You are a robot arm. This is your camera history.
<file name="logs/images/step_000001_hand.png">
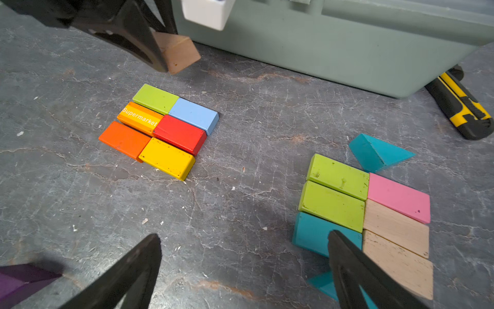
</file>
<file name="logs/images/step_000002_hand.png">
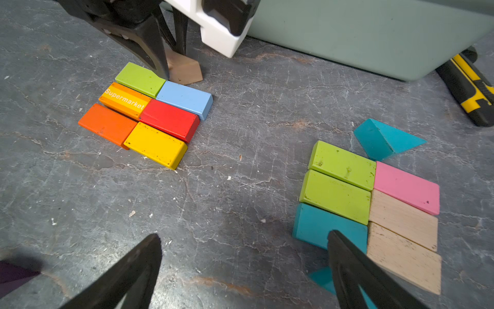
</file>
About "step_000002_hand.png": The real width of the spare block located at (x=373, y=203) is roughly 3.0 cm.
